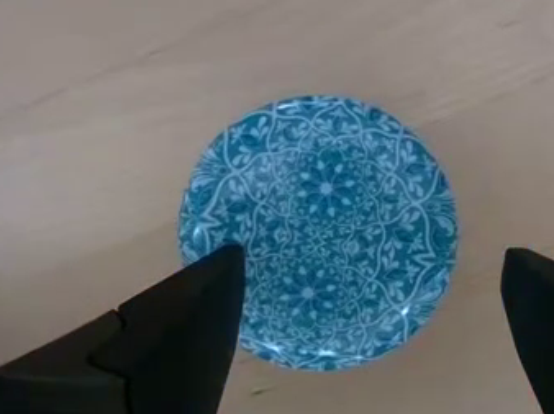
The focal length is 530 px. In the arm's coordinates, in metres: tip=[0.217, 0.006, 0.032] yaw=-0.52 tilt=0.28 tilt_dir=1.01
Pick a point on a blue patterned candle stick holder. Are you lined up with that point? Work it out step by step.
Blue patterned candle stick holder: at (318, 231)
Spot straight below the gripper: (368, 260)
Gap right in the picture ≈ -0.011 m
Gap up in the picture ≈ 0.007 m
Picture right, in the arm's axes = (cos(yaw), sin(yaw)) = (cos(-0.52), sin(-0.52)) = (0.868, -0.497)
Picture up, in the arm's axes = (-sin(yaw), cos(yaw)) = (0.497, 0.868)
Move = gap right · picture right + gap up · picture up = -0.011 · (0.868, -0.497) + 0.007 · (0.497, 0.868) = (-0.006, 0.012) m
Target = tip + move = (0.217, 0.006) + (-0.006, 0.012) = (0.211, 0.018) m
Distance to move = √((-0.006)² + 0.012²) = 0.013 m
Lined up (within 0.02 m)? 0.013 < 0.02, so yes
